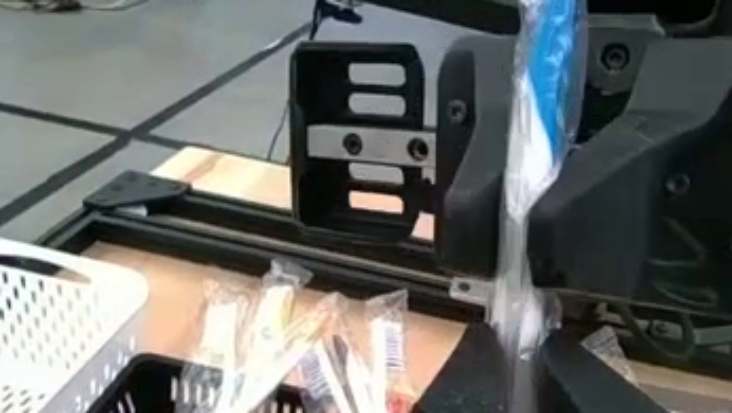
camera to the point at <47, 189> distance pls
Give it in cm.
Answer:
234.6 centimetres or so.
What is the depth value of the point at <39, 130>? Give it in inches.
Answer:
I'd say 107.8 inches.
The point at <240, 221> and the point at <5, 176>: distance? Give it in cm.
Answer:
My estimate is 212.7 centimetres.
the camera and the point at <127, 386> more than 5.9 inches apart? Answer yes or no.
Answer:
Yes.
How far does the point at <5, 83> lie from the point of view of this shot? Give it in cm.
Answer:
Its depth is about 308.3 centimetres.
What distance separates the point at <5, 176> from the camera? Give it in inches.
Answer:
94.9 inches.
